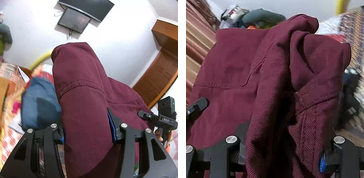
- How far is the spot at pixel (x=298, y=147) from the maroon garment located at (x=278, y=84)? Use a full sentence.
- The straight-line distance between the spot at pixel (x=298, y=147) and the maroon garment located at (x=278, y=84) is 0.042 m.
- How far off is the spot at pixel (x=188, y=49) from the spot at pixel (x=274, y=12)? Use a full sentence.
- distance from the spot at pixel (x=274, y=12) to the spot at pixel (x=188, y=49) is roughly 1.133 m
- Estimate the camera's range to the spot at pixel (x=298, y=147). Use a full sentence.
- Looking through the camera, the spot at pixel (x=298, y=147) is about 0.084 m away.
